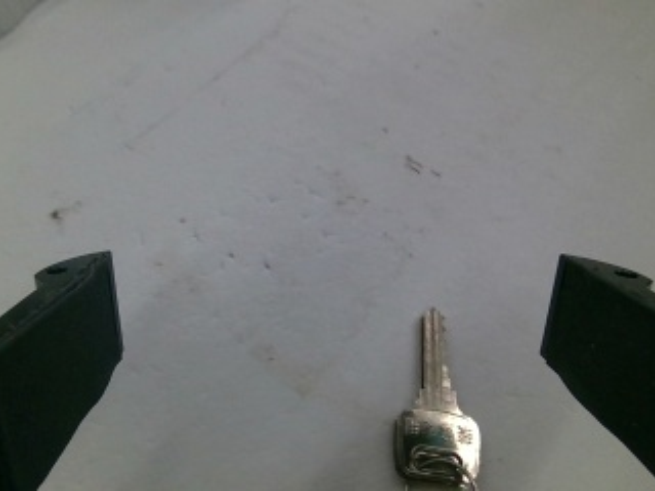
Query: Camera-to-point <619, 205> range?
Result: 18.1 cm.
Query: What's the as-the-crow-flies distance from point <162, 91> to point <647, 62>?
Result: 22.5 cm.
Query: how far apart point <283, 152> and point <619, 205>
Result: 13.3 cm.
Query: What depth does the camera see point <283, 152> at?
Result: 18.8 cm.
